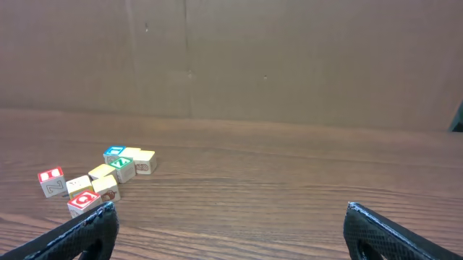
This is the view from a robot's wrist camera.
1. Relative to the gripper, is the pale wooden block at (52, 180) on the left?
yes
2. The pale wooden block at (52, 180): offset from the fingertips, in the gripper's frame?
left by 273 mm, down by 150 mm, forward by 218 mm
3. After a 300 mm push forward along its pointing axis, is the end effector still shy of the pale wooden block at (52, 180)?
no
